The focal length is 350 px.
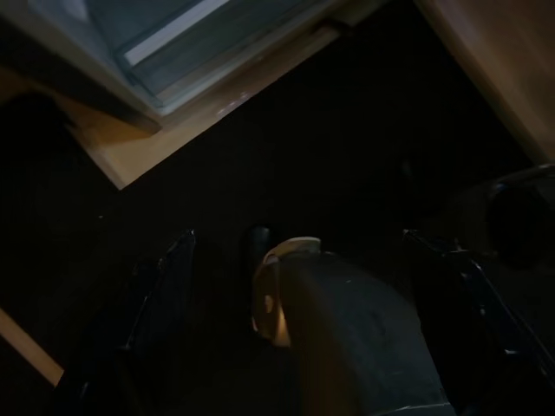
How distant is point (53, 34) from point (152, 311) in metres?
0.190

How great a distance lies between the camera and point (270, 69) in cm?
63.1

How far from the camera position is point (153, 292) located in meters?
0.075

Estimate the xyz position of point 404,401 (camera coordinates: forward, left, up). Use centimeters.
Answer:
(12.0, -4.3, -6.7)

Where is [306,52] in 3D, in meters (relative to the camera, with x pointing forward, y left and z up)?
(0.639, -0.047, 0.277)

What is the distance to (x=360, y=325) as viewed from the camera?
164 millimetres

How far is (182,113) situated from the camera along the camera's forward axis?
1.920ft

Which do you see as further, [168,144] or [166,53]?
[168,144]

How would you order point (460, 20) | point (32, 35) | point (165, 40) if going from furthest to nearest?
1. point (460, 20)
2. point (165, 40)
3. point (32, 35)

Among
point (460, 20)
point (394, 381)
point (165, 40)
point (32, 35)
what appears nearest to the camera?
point (394, 381)

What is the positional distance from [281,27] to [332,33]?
0.536 feet

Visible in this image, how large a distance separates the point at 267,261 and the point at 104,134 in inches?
16.19

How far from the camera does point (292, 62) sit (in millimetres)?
637

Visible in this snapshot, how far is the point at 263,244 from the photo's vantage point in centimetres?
65.6

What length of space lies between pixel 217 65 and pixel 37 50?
34.6 centimetres

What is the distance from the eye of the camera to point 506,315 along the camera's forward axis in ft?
0.225

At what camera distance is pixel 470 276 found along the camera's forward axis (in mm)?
77

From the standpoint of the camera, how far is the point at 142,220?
0.624 m

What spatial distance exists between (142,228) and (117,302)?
0.592 m

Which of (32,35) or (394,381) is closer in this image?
(394,381)

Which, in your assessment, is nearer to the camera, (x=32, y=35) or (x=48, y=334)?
(x=32, y=35)

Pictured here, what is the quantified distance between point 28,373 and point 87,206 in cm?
31.2

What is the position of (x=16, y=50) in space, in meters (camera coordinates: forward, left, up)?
(0.177, 0.132, 0.078)
